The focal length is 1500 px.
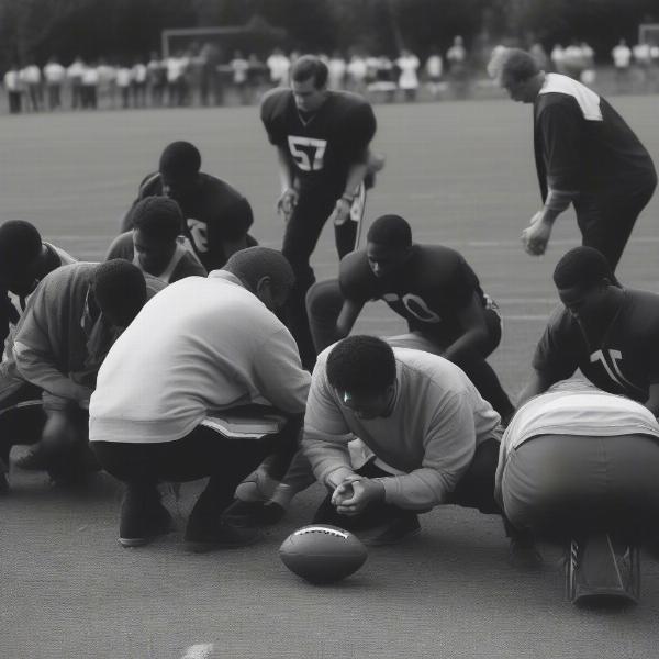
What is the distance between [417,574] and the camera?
6.11 meters

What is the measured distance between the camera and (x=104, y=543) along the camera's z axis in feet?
21.5

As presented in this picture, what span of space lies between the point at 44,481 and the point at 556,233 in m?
10.1

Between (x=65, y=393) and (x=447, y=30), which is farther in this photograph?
(x=447, y=30)

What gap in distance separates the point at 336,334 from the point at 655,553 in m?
2.76

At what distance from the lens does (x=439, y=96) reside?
61188mm

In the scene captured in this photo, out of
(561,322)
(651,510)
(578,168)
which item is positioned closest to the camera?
(651,510)

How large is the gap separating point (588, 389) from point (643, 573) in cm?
79

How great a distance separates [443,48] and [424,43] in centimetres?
101

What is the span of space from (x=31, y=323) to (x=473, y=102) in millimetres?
49681

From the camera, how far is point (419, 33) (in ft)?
254

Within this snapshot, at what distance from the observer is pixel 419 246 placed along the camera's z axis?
8.03 m

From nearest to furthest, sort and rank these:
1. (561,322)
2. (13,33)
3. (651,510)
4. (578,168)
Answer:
(651,510)
(561,322)
(578,168)
(13,33)

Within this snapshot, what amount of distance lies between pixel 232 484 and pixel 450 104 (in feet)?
161

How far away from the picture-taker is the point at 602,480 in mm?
5598

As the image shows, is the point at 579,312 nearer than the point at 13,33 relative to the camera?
Yes

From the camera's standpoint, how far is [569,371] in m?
6.88

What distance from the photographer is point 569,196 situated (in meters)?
8.78

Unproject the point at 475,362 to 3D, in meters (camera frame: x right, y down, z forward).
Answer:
(0.76, 0.17, 7.79)

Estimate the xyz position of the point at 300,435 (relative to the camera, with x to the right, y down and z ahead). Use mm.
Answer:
(-135, 491, 6934)

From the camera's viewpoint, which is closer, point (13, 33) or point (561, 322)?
point (561, 322)

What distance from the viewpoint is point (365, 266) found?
807cm

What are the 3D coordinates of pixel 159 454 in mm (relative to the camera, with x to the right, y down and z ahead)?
(-709, 521, 6262)
